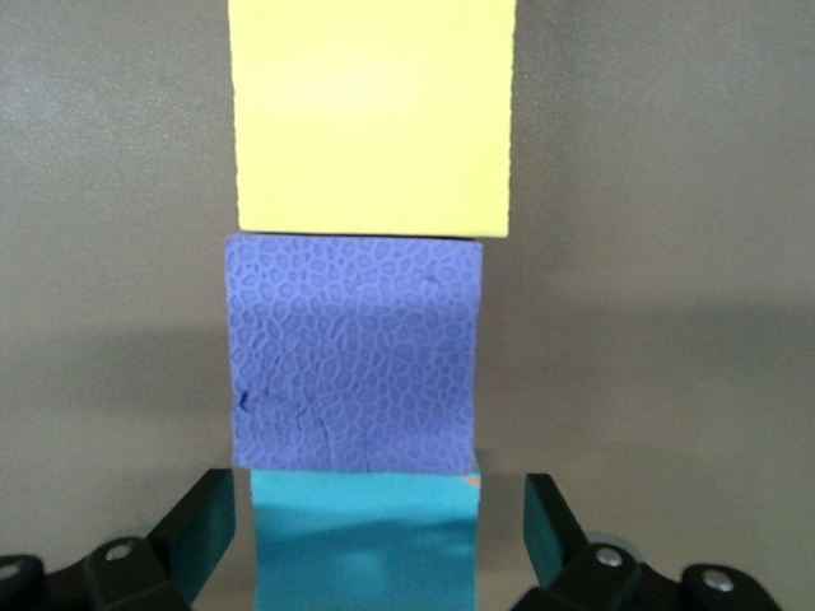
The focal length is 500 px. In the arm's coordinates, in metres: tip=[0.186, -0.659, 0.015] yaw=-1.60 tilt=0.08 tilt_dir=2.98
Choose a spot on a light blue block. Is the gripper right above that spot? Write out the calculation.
Light blue block: at (349, 541)
Where the gripper would land: (380, 497)
Error right in the image ≈ -0.006 m
Error up in the image ≈ 0.006 m, ignoring height (the point only appears below the landing spot because of the viewpoint)
Image right, in the arm's axes = (cos(yaw), sin(yaw)) = (cos(-1.60), sin(-1.60)) = (-0.029, -1.000)
Image up, in the arm's axes = (-sin(yaw), cos(yaw)) = (1.000, -0.029)
Move = error right · image right + error up · image up = -0.006 · (-0.029, -1.000) + 0.006 · (1.000, -0.029) = (0.006, 0.006) m
Target = tip + move = (0.186, -0.659) + (0.006, 0.006) = (0.192, -0.653) m
Distance to move = √(0.006² + 0.006²) = 0.008 m
Lined up (within 0.02 m)? 0.008 < 0.02, so yes
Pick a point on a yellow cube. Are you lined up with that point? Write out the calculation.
Yellow cube: at (372, 102)
Where the gripper would land: (380, 497)
Error right in the image ≈ 0.004 m
Error up in the image ≈ 0.117 m
Image right, in the arm's axes = (cos(yaw), sin(yaw)) = (cos(-1.60), sin(-1.60)) = (-0.029, -1.000)
Image up, in the arm's axes = (-sin(yaw), cos(yaw)) = (1.000, -0.029)
Move = error right · image right + error up · image up = 0.004 · (-0.029, -1.000) + 0.117 · (1.000, -0.029) = (0.117, -0.007) m
Target = tip + move = (0.186, -0.659) + (0.117, -0.007) = (0.303, -0.666) m
Distance to move = √(0.117² + (-0.007)²) = 0.117 m
Lined up (within 0.02 m)? 0.117 ≥ 0.02, so no
